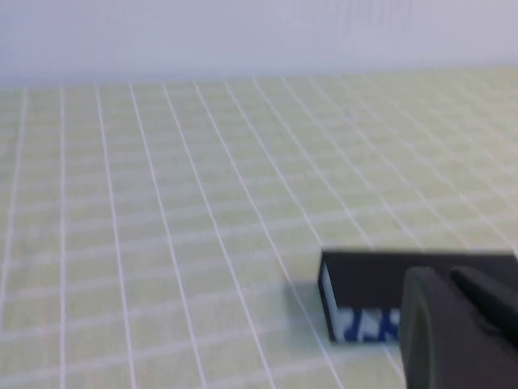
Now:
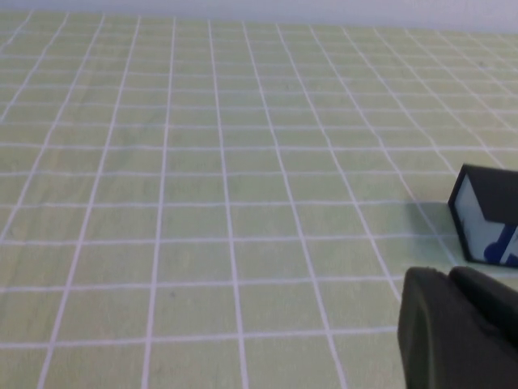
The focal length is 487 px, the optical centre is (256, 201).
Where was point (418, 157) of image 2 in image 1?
[293, 231]
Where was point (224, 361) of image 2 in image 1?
out of view
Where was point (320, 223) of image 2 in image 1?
[209, 321]
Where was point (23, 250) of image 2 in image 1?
out of view
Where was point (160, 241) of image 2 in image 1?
[65, 369]
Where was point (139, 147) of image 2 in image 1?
[37, 259]
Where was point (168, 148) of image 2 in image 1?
[66, 254]
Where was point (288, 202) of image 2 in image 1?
[181, 301]
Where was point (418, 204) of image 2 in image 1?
[293, 286]
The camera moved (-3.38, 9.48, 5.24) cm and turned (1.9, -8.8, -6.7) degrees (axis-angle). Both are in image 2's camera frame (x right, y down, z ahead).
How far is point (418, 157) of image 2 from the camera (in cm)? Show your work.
Same point in image 1: (293, 231)
Lens distortion: small
Without the rotation = (293, 231) rotated by (-1.9, 8.8, 6.7) degrees = (365, 257)
Shift in y = 257 - 157 = 100 px
Pixels from centre = 257 - 201 = 56 px
Depth = (focal length · move down - pixels from centre · move ahead) / shift = (487 · 9.48 - 56 · 5.24) / 100 = (4616.76 - 293.44) / 100 = 4323.32 / 100 = 43.2 cm
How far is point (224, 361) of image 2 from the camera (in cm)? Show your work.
Same point in image 1: out of view, so can't triangulate
Depth by eye ≈ 25.2 cm
